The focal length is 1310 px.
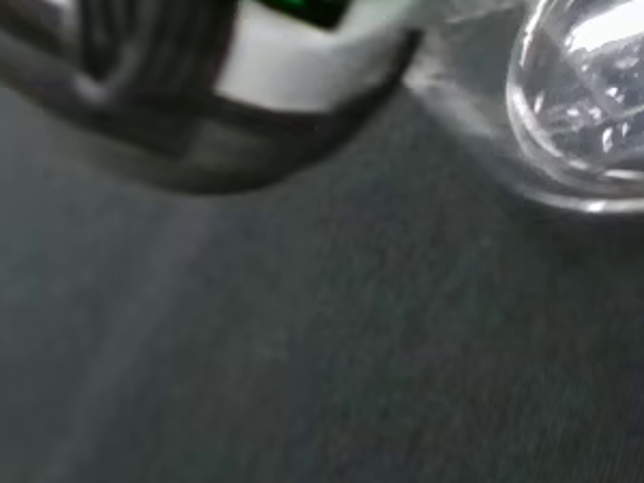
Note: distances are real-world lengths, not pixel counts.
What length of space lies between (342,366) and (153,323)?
45 millimetres

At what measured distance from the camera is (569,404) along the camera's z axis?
0.138m

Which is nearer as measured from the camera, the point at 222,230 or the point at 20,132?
the point at 222,230

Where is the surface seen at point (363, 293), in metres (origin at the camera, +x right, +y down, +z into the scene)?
(0.006, 0.007, 0.173)

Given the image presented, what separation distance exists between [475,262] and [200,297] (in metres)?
0.051

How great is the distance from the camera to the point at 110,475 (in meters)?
0.181

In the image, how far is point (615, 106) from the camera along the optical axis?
164mm

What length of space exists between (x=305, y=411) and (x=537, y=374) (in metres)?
0.033

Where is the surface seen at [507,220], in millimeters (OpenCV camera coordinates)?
(23, -3, 165)

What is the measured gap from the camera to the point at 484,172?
0.175 metres

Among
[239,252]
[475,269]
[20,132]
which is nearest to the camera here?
[475,269]

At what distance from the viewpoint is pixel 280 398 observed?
169 mm

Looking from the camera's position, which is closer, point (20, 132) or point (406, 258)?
point (406, 258)

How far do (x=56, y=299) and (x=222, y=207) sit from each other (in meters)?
0.036

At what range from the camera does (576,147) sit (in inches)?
6.45

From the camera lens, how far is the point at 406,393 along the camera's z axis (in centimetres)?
15.5

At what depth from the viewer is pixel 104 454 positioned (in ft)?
0.606

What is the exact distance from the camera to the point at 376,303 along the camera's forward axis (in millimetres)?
170

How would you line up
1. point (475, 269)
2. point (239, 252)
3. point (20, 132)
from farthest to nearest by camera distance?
point (20, 132) → point (239, 252) → point (475, 269)

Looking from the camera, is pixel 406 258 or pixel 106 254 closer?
pixel 406 258

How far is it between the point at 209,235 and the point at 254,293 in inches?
0.87

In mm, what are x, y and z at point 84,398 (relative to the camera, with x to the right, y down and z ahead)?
(-36, 24, 198)
